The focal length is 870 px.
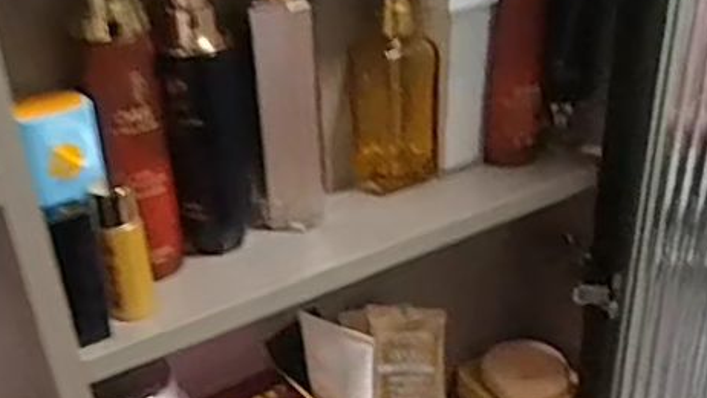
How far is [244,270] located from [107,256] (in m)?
0.096

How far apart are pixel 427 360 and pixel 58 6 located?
1.104ft

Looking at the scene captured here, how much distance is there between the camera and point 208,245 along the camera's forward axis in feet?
1.699

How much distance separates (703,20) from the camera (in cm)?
68.3

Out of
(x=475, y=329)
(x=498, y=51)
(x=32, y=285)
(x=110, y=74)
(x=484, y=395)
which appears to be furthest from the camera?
(x=475, y=329)

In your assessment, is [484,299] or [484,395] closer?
[484,395]

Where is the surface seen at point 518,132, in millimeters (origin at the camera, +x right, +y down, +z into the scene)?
(107, -43, 595)

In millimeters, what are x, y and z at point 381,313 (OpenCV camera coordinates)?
(19, 78, 596)

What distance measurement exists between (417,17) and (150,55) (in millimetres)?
179

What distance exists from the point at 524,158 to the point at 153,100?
266 mm

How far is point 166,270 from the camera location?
483 mm

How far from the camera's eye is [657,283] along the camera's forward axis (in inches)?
31.43

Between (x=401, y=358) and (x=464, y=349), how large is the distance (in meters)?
0.198

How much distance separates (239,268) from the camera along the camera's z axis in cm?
51.0

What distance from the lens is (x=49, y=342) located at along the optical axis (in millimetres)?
413

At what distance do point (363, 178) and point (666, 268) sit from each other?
34.0cm

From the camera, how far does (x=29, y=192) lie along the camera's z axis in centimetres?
37.9

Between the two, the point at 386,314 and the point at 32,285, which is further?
the point at 386,314

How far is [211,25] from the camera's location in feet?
1.520

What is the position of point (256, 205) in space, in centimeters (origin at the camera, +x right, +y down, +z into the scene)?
(-6.0, 0.4, 53.5)

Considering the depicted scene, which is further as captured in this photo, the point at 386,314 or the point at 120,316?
the point at 386,314

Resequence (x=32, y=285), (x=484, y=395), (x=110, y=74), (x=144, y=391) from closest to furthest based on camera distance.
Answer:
(x=32, y=285) → (x=110, y=74) → (x=144, y=391) → (x=484, y=395)

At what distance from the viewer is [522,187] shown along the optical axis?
58.7 cm
